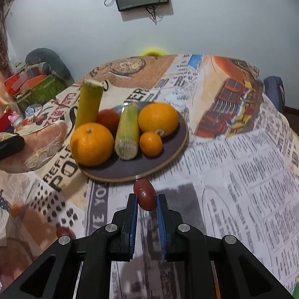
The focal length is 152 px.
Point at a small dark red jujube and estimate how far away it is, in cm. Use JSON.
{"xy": [145, 196], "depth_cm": 11.6}
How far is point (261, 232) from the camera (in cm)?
12.2
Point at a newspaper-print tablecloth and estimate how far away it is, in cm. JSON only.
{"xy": [260, 183], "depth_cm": 16.0}
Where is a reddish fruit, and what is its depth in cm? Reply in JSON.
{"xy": [108, 119], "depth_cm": 24.9}
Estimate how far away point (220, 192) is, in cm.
16.9
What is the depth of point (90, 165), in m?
0.209
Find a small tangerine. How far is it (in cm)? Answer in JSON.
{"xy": [151, 143], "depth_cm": 20.3}
